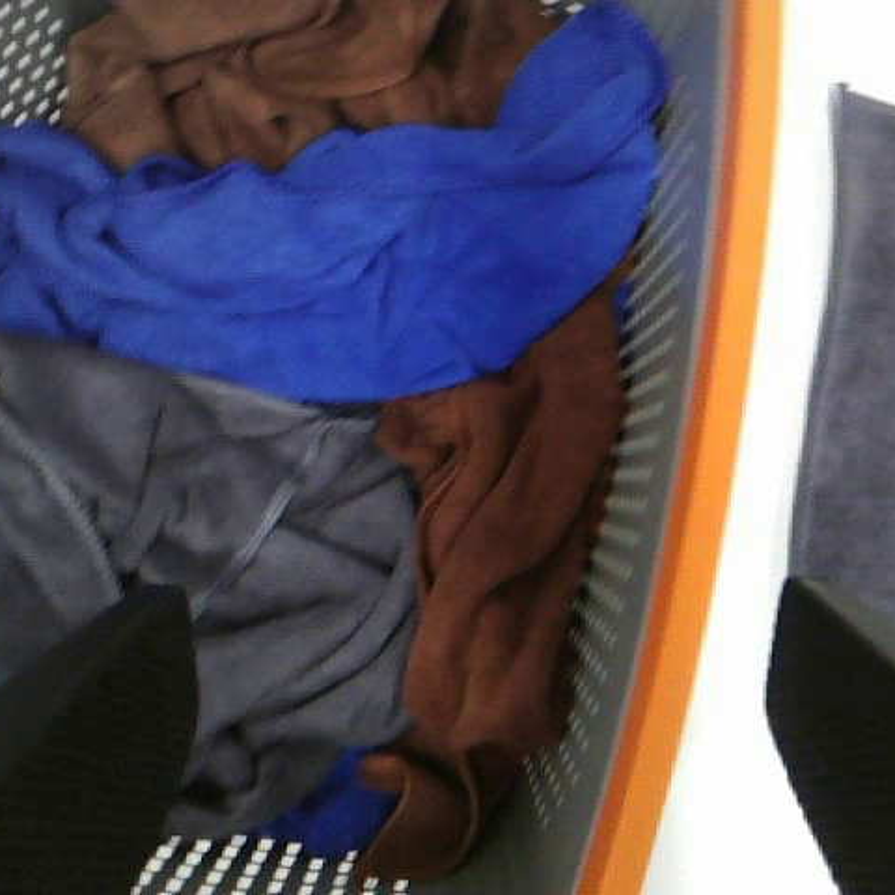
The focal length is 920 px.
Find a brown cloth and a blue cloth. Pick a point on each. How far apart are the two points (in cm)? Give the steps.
Brown cloth: pixel (213, 82), depth ≈ 35.9 cm
Blue cloth: pixel (392, 265), depth ≈ 36.8 cm
Difference in the image plane ≈ 9.7 cm
Depth difference = 36.8 − 35.9 = 0.9 cm
Total distance = √(difference in the image plane² + depth difference²) = √(9.7² + 0.9²) = 9.7 cm
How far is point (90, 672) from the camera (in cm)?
9.2
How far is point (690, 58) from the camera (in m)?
0.281
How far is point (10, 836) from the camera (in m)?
0.075
